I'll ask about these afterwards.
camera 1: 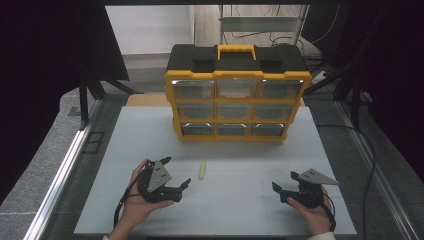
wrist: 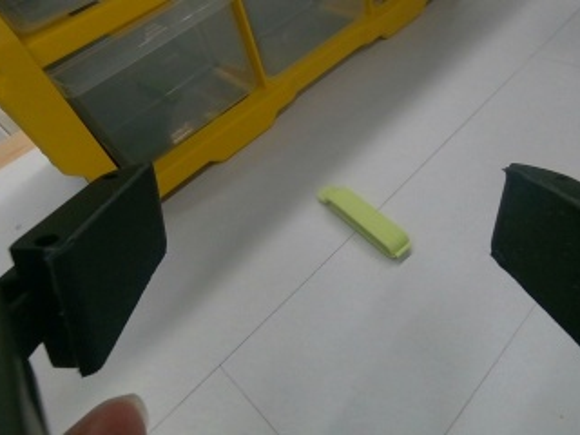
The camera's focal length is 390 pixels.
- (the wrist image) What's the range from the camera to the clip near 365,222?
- Maybe 8.4 inches.
